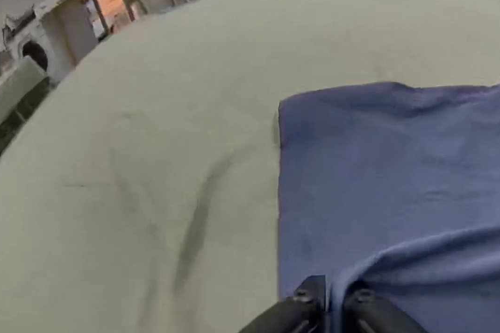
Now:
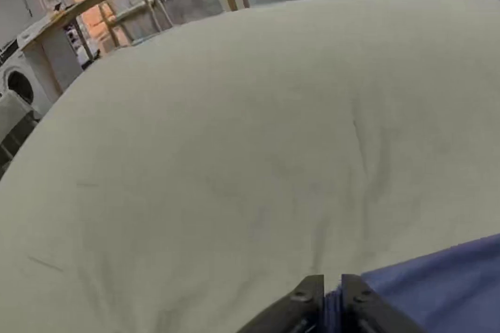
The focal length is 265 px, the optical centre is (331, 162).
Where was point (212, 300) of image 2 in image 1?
[259, 197]
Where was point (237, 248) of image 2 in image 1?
[283, 156]
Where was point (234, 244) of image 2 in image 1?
[280, 153]
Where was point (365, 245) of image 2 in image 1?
[394, 155]
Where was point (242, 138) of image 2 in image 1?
[283, 79]
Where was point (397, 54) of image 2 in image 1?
[417, 27]
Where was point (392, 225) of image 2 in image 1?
[416, 143]
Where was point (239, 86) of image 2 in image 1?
[275, 43]
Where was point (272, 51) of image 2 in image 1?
[303, 18]
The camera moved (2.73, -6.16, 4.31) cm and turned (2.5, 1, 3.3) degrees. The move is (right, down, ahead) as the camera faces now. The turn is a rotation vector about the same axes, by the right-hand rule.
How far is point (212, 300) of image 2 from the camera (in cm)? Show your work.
Same point in image 1: (259, 197)
Lens distortion: too large to triangulate
Estimated depth: about 16.9 cm
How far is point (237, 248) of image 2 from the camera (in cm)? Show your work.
Same point in image 1: (283, 156)
Lens distortion: too large to triangulate
Estimated depth: about 19.9 cm
